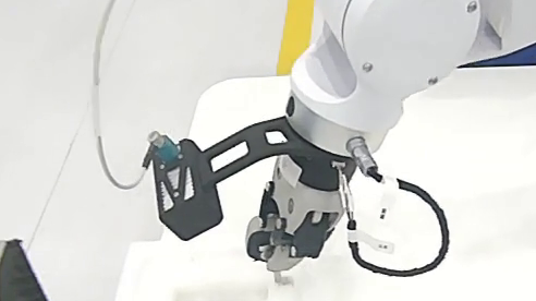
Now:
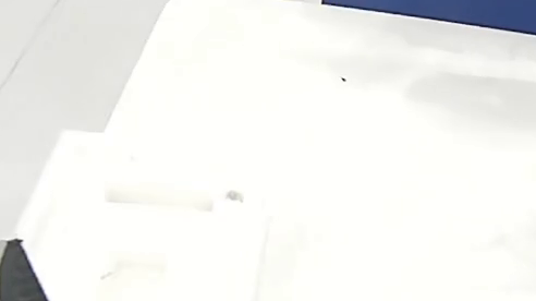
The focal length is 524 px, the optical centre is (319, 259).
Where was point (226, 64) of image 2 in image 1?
hidden
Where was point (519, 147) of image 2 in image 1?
out of view
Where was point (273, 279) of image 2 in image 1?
out of view
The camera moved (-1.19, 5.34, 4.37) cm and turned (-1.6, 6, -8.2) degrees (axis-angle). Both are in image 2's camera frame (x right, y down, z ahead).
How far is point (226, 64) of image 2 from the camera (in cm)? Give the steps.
In image 1: hidden, so can't triangulate
Estimated depth ≈ 60.4 cm
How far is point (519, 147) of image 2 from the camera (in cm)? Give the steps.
In image 1: out of view, so can't triangulate
Estimated depth ≈ 56.8 cm
